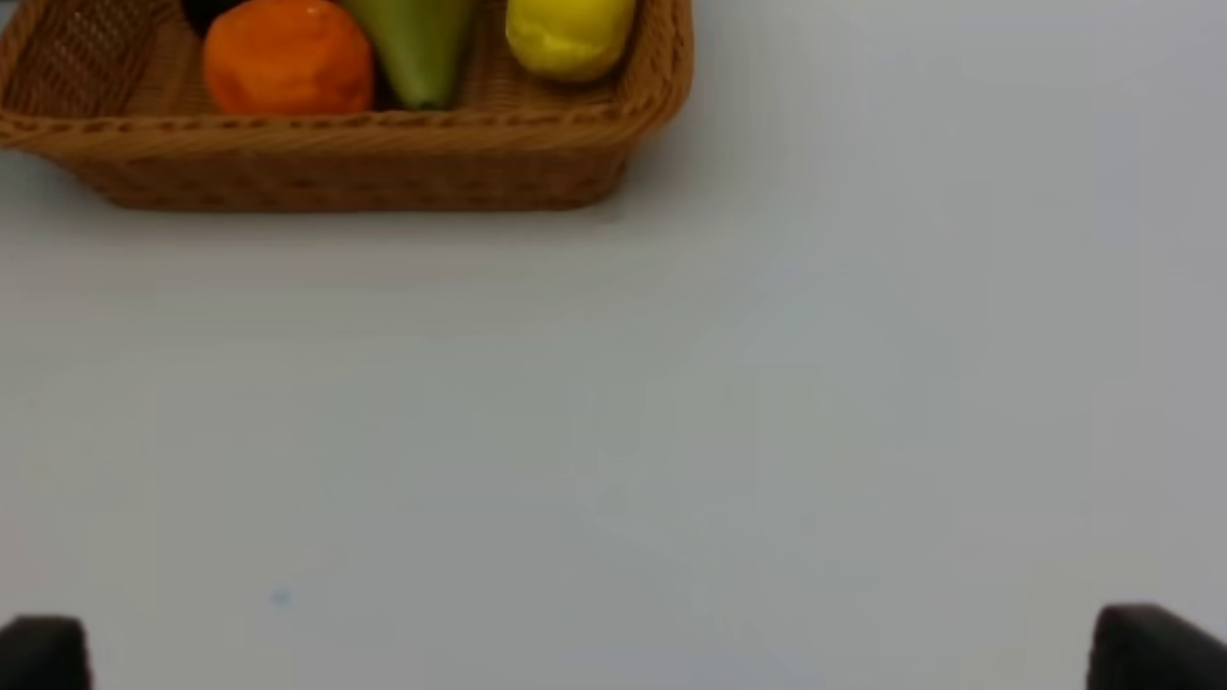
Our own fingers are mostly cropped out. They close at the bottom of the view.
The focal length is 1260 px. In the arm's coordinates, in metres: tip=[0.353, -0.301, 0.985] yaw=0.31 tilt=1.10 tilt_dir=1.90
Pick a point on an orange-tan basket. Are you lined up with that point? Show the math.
Orange-tan basket: at (308, 159)
Where the gripper would land if it went straight down: below the image
Offset right in the image ≈ -0.111 m
Offset up in the image ≈ 0.339 m
Image right, in the arm's axes = (cos(yaw), sin(yaw)) = (cos(0.31), sin(0.31)) = (0.952, 0.305)
Image up, in the arm's axes = (-sin(yaw), cos(yaw)) = (-0.305, 0.952)
Move = offset right × image right + offset up × image up = -0.111 × (0.952, 0.305) + 0.339 × (-0.305, 0.952) = (-0.209, 0.289) m
New position = tip + move = (0.353, -0.301) + (-0.209, 0.289) = (0.144, -0.012) m
Length of the move = √((-0.209)² + 0.289²) = 0.357 m
Lined up (within 0.02 m)? 0.357 ≥ 0.02, so no
